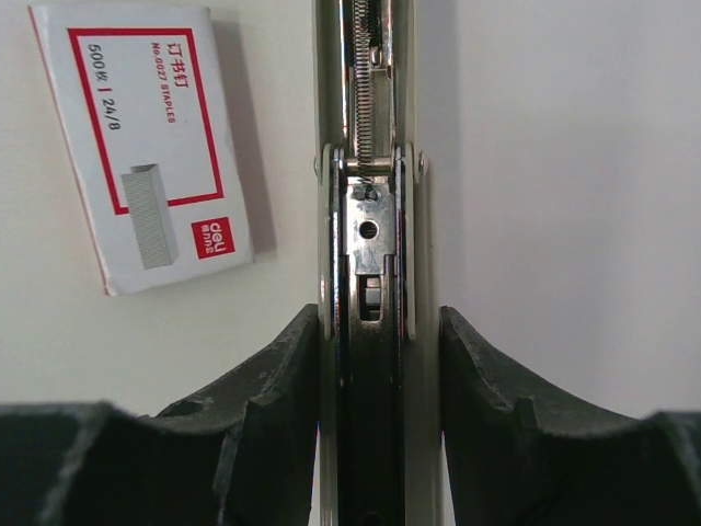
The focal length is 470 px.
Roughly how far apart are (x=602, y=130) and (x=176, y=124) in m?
0.17

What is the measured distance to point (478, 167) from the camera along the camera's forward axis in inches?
6.95

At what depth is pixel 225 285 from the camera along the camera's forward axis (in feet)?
0.48

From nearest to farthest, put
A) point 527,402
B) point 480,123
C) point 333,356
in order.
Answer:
point 527,402 < point 333,356 < point 480,123

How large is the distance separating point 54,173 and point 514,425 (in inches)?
4.91

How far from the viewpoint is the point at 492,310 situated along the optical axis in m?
0.19

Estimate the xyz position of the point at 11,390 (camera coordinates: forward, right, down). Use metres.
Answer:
(0.130, -0.089, 0.034)

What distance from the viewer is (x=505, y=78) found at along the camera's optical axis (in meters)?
0.17

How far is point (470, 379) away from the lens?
8.9cm

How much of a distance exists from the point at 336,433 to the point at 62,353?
0.08 m

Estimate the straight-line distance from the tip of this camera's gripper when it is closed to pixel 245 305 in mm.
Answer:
43

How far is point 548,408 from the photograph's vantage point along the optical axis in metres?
0.07

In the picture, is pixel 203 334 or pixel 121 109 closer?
pixel 121 109

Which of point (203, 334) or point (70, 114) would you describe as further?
point (203, 334)

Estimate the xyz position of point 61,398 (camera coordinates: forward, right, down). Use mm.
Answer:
(135, -79, 37)

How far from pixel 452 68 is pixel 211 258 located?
0.11 m

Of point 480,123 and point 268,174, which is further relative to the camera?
point 480,123

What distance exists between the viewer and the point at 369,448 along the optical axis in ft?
0.32

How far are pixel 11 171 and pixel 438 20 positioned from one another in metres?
0.14

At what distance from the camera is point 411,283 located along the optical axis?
10.2 centimetres

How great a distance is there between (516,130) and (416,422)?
0.421 ft

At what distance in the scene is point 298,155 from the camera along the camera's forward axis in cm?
14.9

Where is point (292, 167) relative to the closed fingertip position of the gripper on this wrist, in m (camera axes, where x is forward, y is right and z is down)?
(0.000, -0.028, -0.047)

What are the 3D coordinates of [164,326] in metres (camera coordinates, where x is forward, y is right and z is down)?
(0.142, -0.054, 0.018)

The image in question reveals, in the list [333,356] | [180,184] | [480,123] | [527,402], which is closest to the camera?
[527,402]

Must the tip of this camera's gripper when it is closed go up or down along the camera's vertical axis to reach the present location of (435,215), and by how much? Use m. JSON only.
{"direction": "up", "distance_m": 0.035}

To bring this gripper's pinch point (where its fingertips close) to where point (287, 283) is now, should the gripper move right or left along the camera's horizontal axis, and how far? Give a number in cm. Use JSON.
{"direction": "left", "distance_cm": 3.1}
